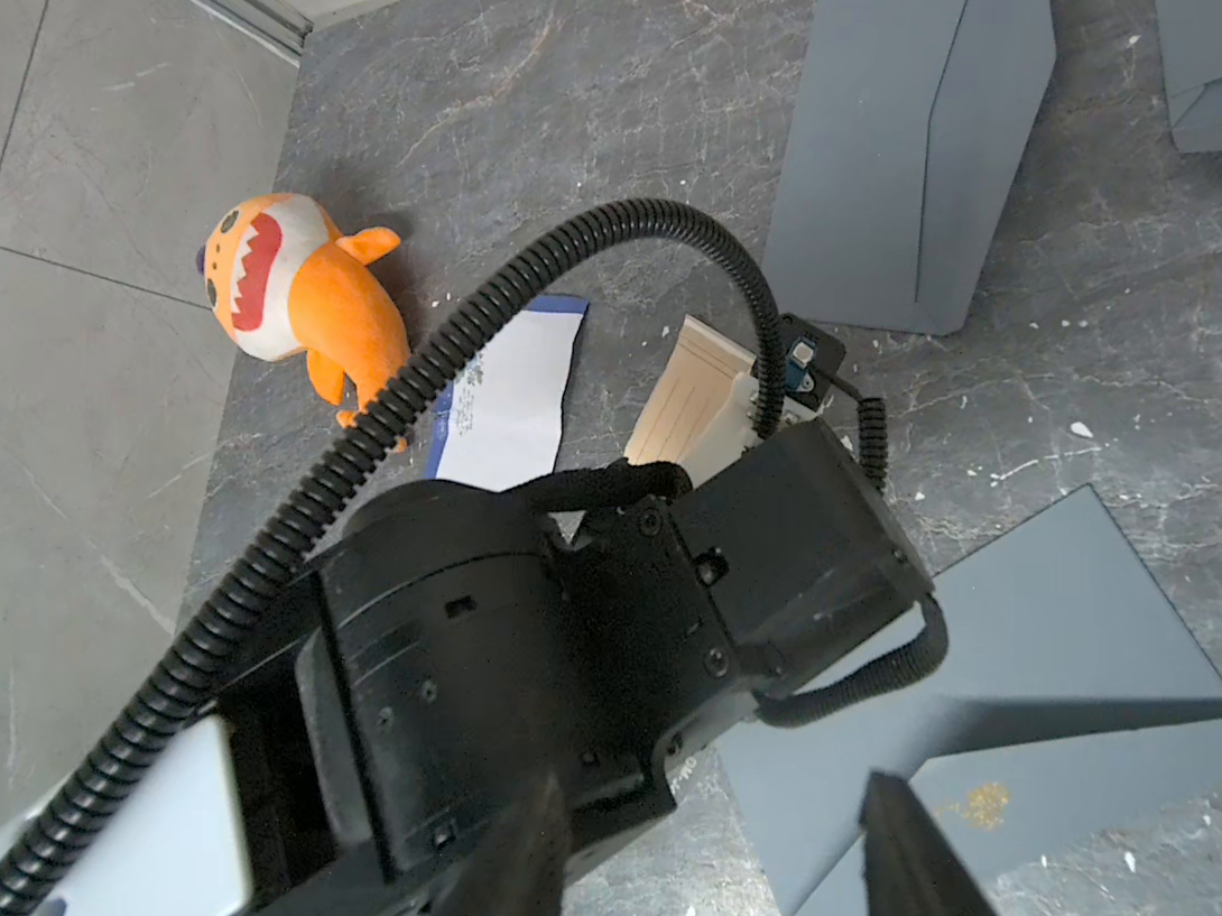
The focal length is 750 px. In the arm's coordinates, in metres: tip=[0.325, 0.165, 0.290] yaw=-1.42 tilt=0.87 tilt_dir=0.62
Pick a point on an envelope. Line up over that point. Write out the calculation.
Envelope: at (1072, 723)
Going straight down, the gripper lands at: (1027, 675)
Error right in the picture ≈ 0.017 m
Error up in the picture ≈ -0.018 m
Picture right, in the arm's axes = (cos(yaw), sin(yaw)) = (cos(-1.42), sin(-1.42)) = (0.150, -0.989)
Picture up, in the arm's axes = (-sin(yaw), cos(yaw)) = (0.989, 0.150)
Move = error right * picture right + error up * picture up = 0.017 * (0.150, -0.989) + (-0.018) * (0.989, 0.150) = (-0.015, -0.020) m
Target = tip + move = (0.325, 0.165) + (-0.015, -0.020) = (0.310, 0.145) m
Distance to move = sqrt((-0.015)^2 + (-0.020)^2) = 0.025 m
Lined up before the move (within 0.02 m)? 0.025 >= 0.02, so no
